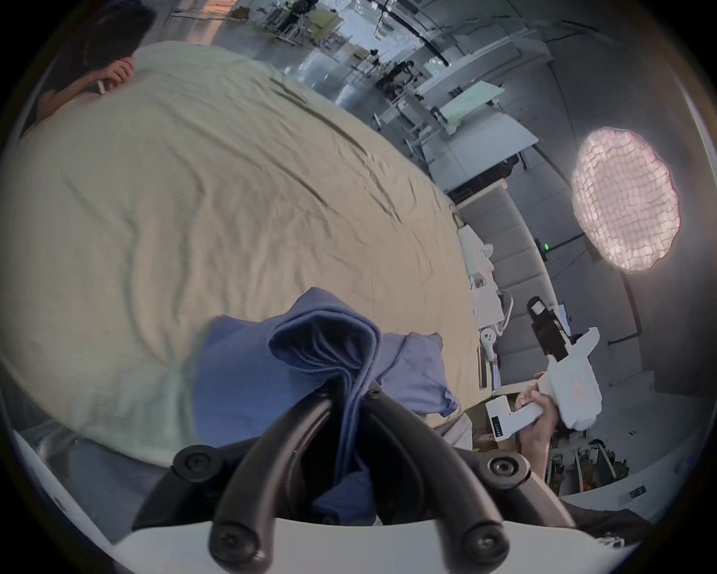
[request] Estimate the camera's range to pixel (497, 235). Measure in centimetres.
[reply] 100.1 cm.
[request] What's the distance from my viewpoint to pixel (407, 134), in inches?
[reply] 145.0 in.
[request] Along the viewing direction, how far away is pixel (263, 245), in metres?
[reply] 0.276 m.
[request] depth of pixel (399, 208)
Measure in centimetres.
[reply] 61.8 cm.
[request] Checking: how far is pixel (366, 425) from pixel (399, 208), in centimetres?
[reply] 63.3 cm.
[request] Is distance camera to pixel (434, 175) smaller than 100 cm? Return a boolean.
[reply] False
